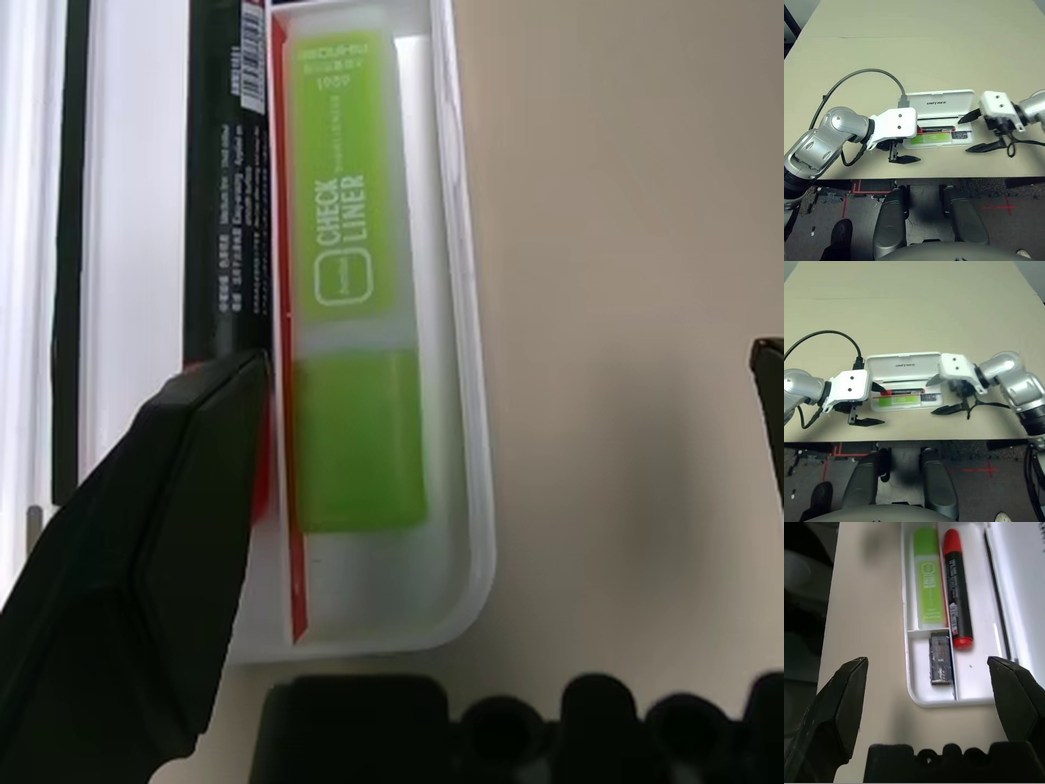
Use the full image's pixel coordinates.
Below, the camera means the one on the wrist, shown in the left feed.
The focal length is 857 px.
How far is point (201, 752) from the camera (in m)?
0.163
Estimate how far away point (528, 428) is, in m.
0.174
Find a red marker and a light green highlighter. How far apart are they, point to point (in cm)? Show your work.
Red marker: at (226, 168), depth: about 17.5 cm
Light green highlighter: at (355, 317), depth: about 16.7 cm
Gap across the image: about 4.1 cm
Depth gap = 17.5 - 16.7 = 0.8 cm
Distance = sqrt(gap across the image^2 + depth gap^2) = sqrt(4.1^2 + 0.8^2) = 4.2 cm
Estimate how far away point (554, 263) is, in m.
0.181
